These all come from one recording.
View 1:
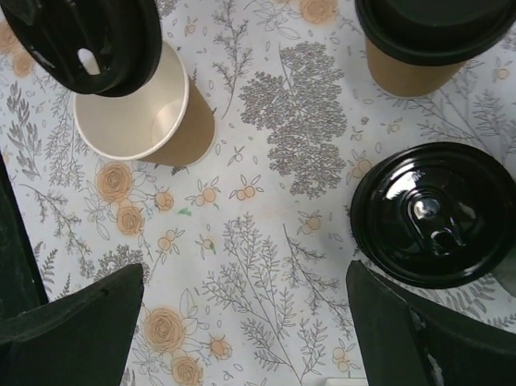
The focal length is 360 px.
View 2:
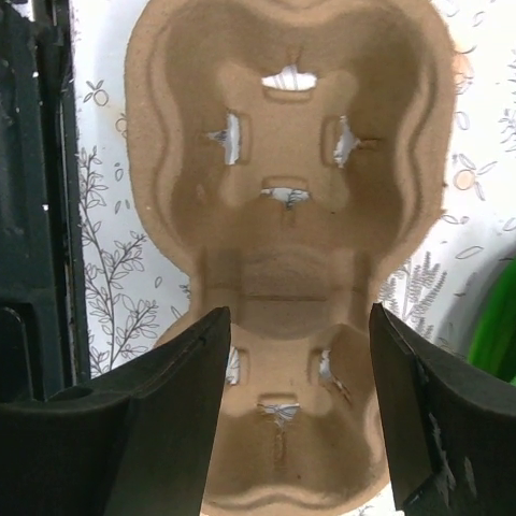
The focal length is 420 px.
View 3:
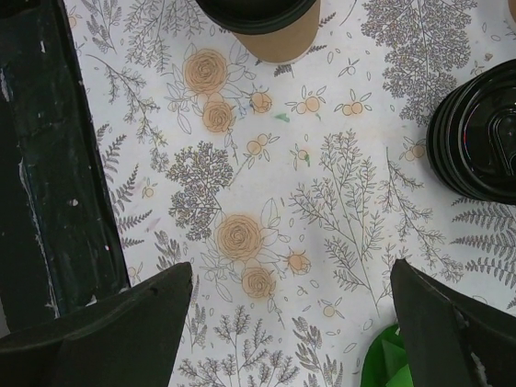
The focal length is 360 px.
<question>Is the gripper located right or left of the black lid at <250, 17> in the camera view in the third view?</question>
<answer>Right.</answer>
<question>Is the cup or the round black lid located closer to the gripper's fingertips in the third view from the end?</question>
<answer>The round black lid.</answer>
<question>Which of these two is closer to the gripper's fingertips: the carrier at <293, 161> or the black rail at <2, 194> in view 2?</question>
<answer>The carrier.</answer>
